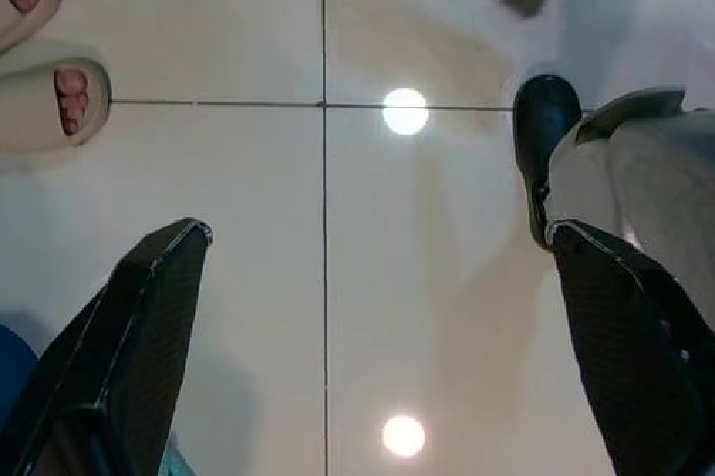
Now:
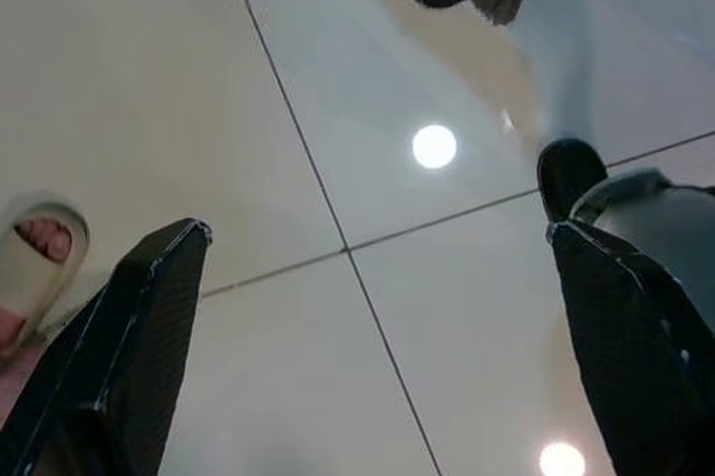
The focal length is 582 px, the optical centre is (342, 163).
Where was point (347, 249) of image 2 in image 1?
[323, 104]
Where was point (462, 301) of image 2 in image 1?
[414, 196]
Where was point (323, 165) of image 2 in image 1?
[331, 11]
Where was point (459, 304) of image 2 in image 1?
[410, 198]
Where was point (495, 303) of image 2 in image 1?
[444, 208]
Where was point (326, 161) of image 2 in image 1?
[336, 8]
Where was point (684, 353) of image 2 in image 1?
on the gripper
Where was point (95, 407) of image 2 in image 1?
on the gripper
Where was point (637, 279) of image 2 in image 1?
on the gripper
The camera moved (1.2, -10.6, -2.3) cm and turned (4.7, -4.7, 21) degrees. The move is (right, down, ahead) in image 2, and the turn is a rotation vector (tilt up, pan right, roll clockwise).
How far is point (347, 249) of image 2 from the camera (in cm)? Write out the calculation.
Match in image 1: (323, 104)
Lens distortion: small
Corrected for the turn = (323, 104) rotated by (-4.7, 4.7, -21) degrees = (359, 153)
Shift in y = 153 - 249 = -96 px
Pixels from centre = 153 - 163 = -10 px
Depth = (focal length * move down - pixels from centre * move ahead) / shift = (582 * (-10.6) - (-10) * (-2.3)) / (-96) = (-6169.2 - 23) / (-96) = -6192.2 / (-96) = 64.5 cm
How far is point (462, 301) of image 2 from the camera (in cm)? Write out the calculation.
Match in image 1: (414, 196)
Lens distortion: small
Corrected for the turn = (414, 196) rotated by (-4.7, 4.7, -21) degrees = (479, 207)
Shift in y = 207 - 301 = -94 px
Pixels from centre = 207 - 163 = 44 px
Depth = (focal length * move down - pixels from centre * move ahead) / shift = (582 * (-10.6) - 44 * (-2.3)) / (-94) = (-6169.2 - (-101.2)) / (-94) = -6068 / (-94) = 64.6 cm
